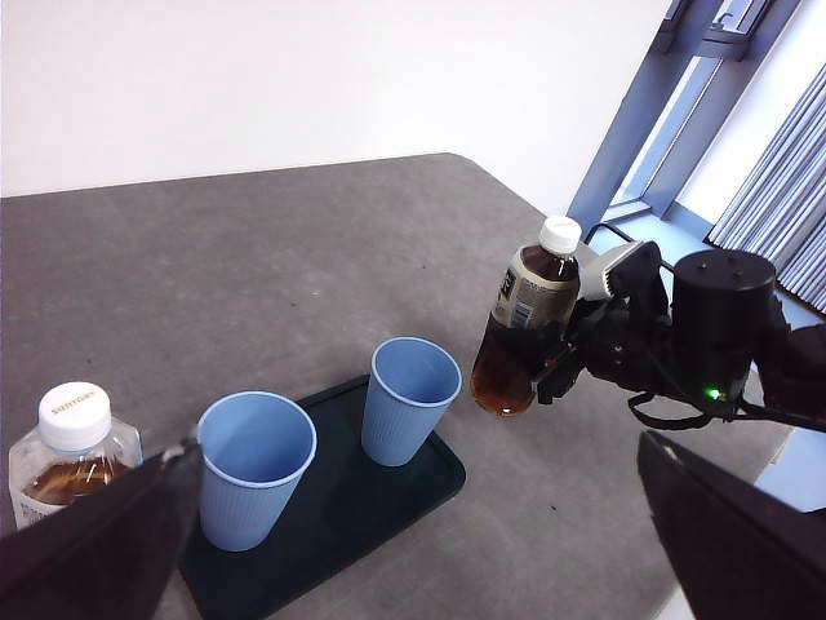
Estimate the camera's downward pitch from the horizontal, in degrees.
37°
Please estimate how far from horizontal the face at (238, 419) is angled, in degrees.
76°
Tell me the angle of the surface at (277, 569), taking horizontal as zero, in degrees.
1°
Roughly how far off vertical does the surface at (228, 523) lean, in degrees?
5°
